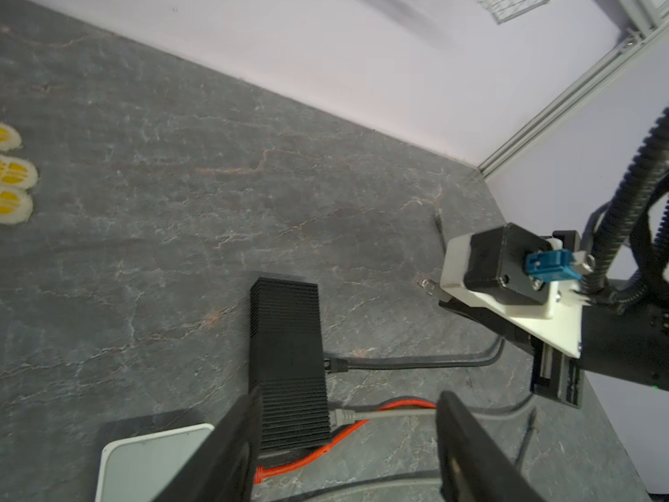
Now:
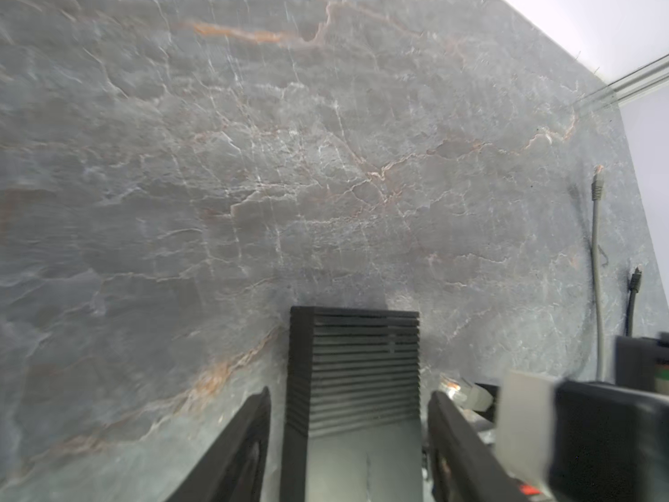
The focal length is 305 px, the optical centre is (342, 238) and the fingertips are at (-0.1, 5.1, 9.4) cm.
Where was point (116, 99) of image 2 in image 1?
[166, 202]
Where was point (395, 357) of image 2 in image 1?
[307, 303]
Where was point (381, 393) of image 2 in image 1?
[299, 319]
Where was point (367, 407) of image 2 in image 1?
[291, 323]
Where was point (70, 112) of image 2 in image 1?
[149, 209]
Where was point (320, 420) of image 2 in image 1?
[264, 325]
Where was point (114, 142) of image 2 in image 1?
[166, 219]
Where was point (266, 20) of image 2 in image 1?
[232, 163]
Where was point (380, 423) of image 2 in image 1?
[299, 331]
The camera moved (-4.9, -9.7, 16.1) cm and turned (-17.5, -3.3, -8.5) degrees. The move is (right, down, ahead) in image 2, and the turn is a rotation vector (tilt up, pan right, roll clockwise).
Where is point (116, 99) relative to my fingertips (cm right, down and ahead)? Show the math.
In image 1: (166, 202)
Lens distortion: small
Corrected for the turn = (166, 202) rotated by (17.5, 3.3, 8.5) degrees = (187, 77)
Shift in x = 187 - 116 = 71 px
Pixels from centre = 187 - 342 = -155 px
Depth = (focal length * move right - pixels from centre * move ahead) / shift = (305 * (-4.9) - (-155) * 16.1) / 71 = (-1494.5 - (-2495.5)) / 71 = 1001 / 71 = 14.1 cm
Right of the camera ~ -10.5 cm
Down from the camera ~ -6.1 cm
Offset = (right, down, depth) - fingertips = (-10.5, -6.1, 14.1) - (-0.1, 5.1, 9.4) = (-10.4, -11.2, 4.7) cm
Between the fingers? no
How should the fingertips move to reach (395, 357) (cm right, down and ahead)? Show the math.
In image 1: (307, 303)
Lens distortion: small
Corrected for the turn = (307, 303) rotated by (17.5, 3.3, 8.5) degrees = (323, 205)
Shift in y = 205 - 357 = -152 px
Pixels from centre = 205 - 238 = -33 px
Depth = (focal length * move down - pixels from centre * move ahead) / shift = (305 * (-9.7) - (-33) * 16.1) / (-152) = (-2958.5 - (-531.3)) / (-152) = -2427.2 / (-152) = 16.0 cm
Right of the camera ~ 2.8 cm
Down from the camera ~ 5.8 cm
Offset = (right, down, depth) - fingertips = (2.8, 5.8, 16.0) - (-0.1, 5.1, 9.4) = (2.9, 0.7, 6.6) cm
Between the fingers? no
